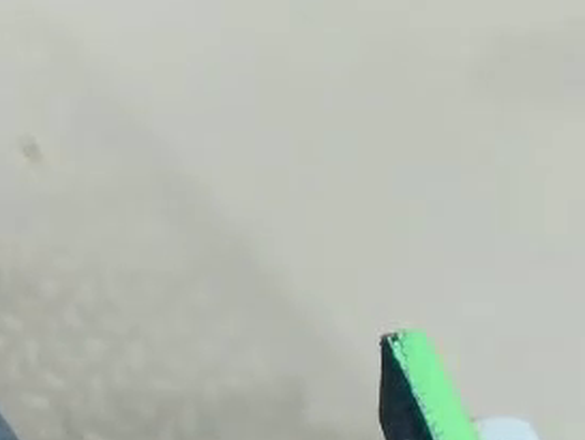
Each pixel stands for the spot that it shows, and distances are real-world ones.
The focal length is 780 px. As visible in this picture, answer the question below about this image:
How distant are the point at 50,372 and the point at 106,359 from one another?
28 mm

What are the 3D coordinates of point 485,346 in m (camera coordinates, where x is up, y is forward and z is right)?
(-0.056, 0.332, 0.085)

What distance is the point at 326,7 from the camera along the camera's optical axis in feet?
1.180

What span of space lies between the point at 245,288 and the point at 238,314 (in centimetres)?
1.2

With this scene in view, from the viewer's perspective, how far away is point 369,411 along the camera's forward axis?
33.0 centimetres

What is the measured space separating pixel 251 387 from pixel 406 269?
0.276 ft

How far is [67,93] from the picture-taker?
0.361 meters

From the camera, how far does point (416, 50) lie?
1.160ft

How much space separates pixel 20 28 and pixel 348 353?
226 millimetres

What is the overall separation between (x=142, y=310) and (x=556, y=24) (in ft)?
0.772

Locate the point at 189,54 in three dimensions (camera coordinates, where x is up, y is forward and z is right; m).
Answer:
(0.078, 0.360, -0.048)

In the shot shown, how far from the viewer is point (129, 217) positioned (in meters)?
0.349

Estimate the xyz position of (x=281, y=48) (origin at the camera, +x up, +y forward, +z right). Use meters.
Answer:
(0.080, 0.358, -0.004)

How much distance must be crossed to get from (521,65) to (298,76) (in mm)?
106

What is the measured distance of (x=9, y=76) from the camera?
364mm

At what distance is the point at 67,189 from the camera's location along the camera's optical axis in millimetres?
353

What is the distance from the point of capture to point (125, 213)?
0.350 m

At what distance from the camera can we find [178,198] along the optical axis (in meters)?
0.350
